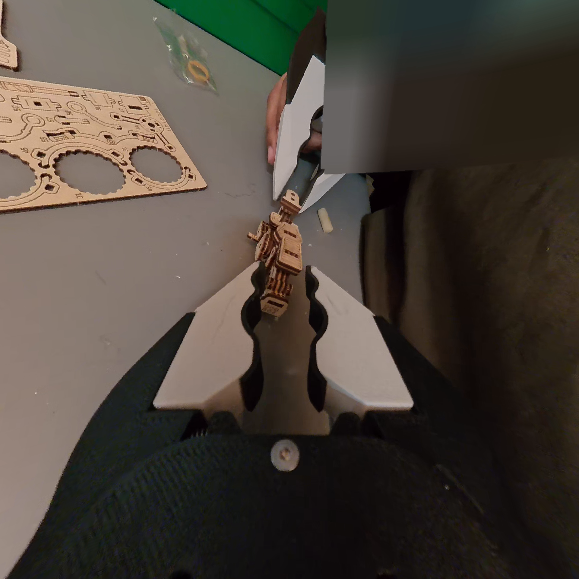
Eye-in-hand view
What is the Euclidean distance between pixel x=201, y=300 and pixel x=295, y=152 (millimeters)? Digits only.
125
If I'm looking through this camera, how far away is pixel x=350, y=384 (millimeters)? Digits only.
69
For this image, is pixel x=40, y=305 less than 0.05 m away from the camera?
no
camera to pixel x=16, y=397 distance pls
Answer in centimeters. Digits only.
9.7
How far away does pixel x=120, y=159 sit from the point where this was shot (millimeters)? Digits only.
161
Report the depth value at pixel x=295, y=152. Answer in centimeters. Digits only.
17.8
